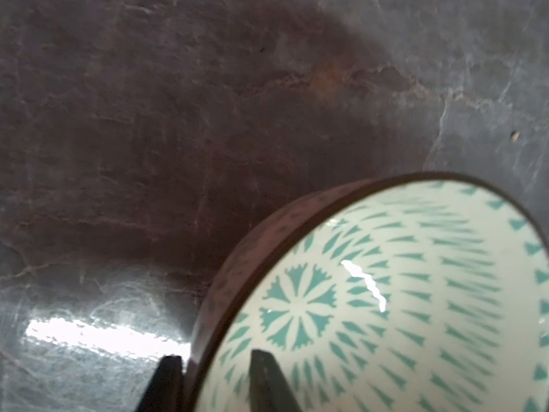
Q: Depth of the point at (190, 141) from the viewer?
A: 12.0 centimeters.
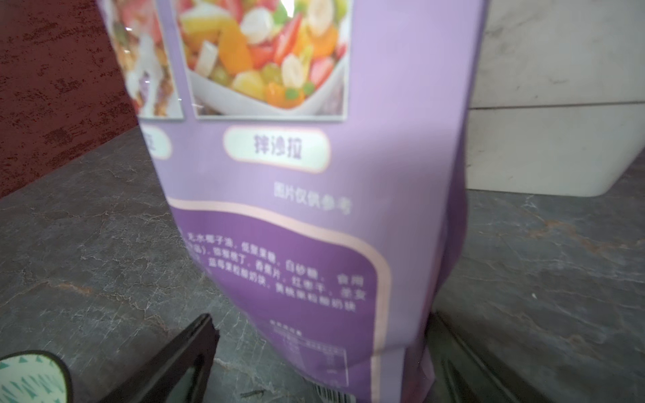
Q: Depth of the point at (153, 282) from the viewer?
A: 21.5 centimeters.
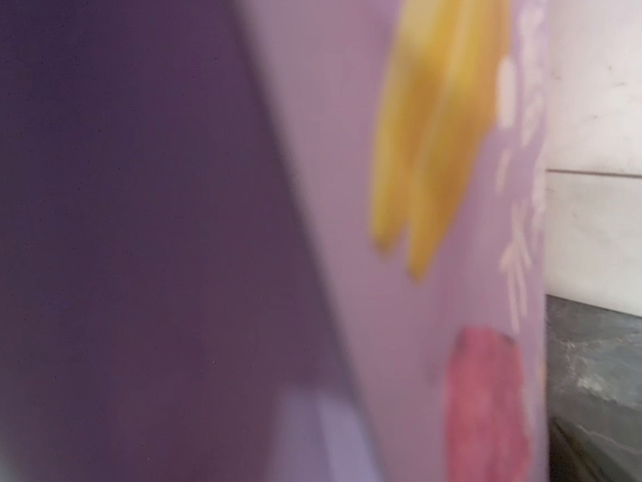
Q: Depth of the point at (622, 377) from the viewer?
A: 14.9 centimeters.
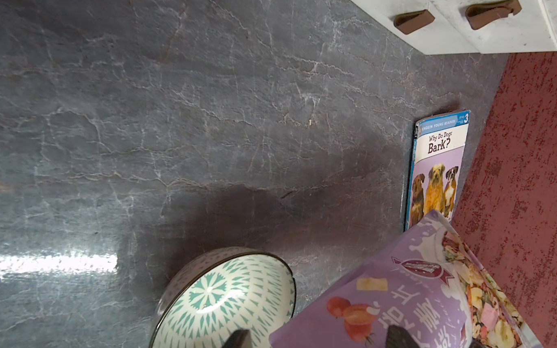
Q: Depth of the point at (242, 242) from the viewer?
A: 27.4 centimeters.
